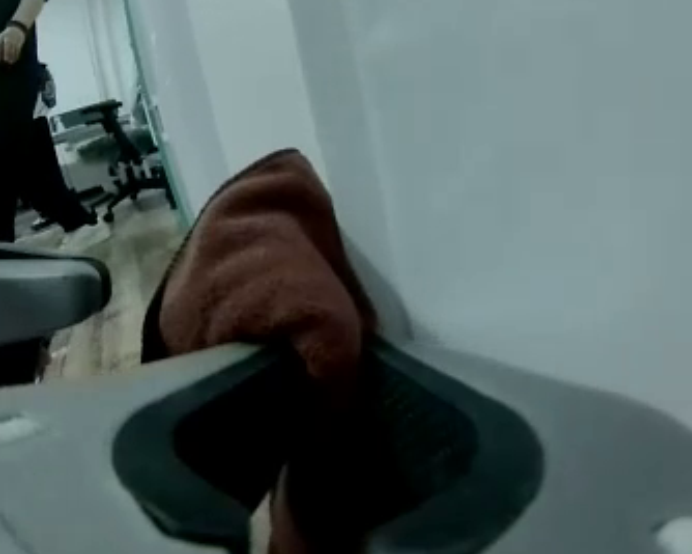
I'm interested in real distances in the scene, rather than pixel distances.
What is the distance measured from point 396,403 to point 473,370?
0.079ft

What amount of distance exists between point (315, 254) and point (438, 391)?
59 millimetres

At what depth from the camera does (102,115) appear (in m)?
1.636

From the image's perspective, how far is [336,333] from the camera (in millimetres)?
102

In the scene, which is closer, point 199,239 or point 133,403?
point 133,403

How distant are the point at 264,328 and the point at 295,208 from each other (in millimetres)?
45

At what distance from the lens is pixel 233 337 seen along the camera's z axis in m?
0.103

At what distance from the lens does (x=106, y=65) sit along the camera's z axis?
2759 mm

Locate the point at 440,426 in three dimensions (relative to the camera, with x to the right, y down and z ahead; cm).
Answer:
(2.3, 3.7, 7.7)

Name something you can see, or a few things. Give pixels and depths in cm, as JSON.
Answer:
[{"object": "brown cloth", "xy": [257, 247], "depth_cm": 10.8}]

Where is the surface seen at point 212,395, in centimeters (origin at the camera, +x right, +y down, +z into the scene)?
(-3.2, 3.0, 7.5)

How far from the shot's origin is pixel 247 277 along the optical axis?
10.5 cm

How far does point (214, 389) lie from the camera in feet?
0.255

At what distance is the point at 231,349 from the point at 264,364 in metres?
0.013

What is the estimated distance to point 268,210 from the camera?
0.113 metres

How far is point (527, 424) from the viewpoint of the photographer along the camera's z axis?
64 millimetres

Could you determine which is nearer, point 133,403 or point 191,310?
point 133,403
